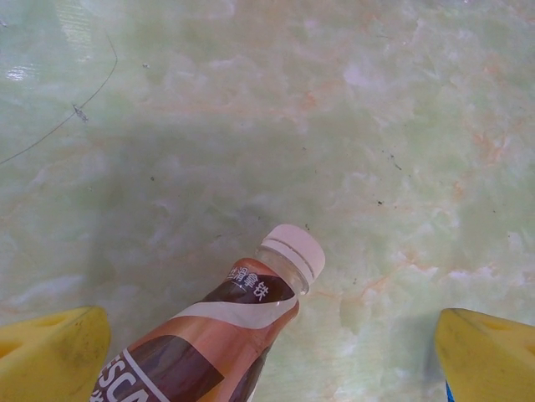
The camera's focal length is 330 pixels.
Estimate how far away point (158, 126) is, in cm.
18.1
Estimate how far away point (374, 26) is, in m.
0.241
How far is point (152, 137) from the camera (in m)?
0.179
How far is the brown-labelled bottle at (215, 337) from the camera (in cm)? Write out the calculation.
True size: about 4.1 cm
Endpoints: (191, 306), (255, 386)
Apparent size = sqrt((255 - 191)^2 + (386 - 306)^2) = 102 px
Depth = focal length * true size / apparent size = 330 * 4.1 / 102 = 13.3 cm
